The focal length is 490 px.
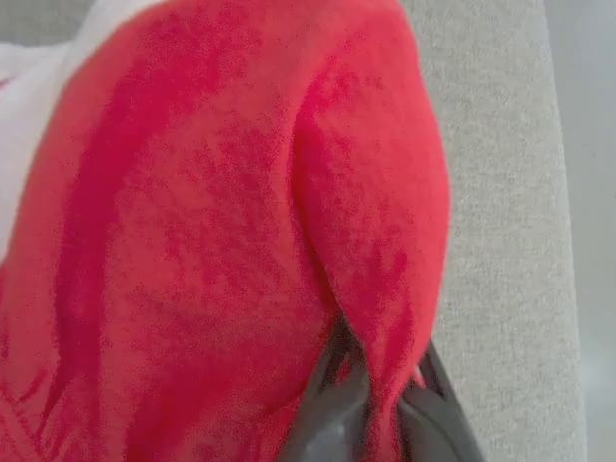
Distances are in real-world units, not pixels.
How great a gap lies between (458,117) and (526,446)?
0.14 metres

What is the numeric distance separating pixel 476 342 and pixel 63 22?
0.18 meters

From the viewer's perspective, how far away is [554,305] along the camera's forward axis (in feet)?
0.69

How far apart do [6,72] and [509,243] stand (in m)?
0.19

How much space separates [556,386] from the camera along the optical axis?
8.00 inches

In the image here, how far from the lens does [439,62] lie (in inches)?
8.28

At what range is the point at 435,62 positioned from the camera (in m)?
0.21

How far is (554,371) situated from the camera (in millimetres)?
204

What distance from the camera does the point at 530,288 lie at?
0.679ft

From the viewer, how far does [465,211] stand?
0.653 feet

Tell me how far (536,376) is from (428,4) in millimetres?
167

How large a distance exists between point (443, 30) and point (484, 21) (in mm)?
25

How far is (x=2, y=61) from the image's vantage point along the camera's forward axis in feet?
0.49

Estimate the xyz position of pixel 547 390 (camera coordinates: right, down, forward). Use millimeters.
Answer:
(105, 69, 201)

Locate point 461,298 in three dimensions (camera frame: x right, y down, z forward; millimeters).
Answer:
(63, 27, 193)

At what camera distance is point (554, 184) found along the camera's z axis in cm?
22.1

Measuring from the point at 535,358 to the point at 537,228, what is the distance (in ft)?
0.19

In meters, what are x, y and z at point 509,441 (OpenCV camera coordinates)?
(0.083, 0.087, 0.189)
